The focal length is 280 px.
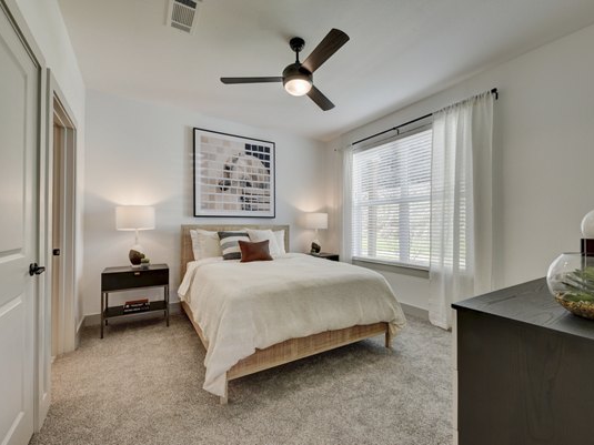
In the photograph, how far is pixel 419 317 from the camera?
10.8 ft

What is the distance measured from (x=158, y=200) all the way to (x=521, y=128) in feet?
13.1

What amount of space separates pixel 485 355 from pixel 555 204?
2209mm

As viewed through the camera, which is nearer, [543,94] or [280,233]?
[543,94]

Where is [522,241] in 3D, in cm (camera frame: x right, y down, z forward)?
(204, 17, 242)

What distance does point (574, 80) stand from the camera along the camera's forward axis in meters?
2.11

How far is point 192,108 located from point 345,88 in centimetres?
198

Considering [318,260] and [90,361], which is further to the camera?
[318,260]

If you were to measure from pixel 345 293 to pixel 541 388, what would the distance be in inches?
64.0

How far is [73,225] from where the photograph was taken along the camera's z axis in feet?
8.48

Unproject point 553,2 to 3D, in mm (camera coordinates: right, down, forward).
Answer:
(1732, -1481, 1797)

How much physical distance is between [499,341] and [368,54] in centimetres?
245

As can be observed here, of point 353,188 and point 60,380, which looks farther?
point 353,188

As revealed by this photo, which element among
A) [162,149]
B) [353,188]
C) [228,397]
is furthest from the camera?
[353,188]

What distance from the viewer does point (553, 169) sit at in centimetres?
224

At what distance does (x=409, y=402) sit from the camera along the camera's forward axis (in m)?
1.76

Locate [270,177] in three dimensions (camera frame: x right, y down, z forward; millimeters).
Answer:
(-403, -709, 4359)

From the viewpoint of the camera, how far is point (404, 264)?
3.50 metres

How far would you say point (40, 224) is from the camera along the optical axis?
1.59 metres

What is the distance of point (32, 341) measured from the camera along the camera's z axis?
60.2 inches

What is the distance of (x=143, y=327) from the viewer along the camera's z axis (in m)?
3.10

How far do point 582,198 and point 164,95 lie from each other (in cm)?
417

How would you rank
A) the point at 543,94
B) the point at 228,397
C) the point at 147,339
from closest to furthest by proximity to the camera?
the point at 228,397 < the point at 543,94 < the point at 147,339
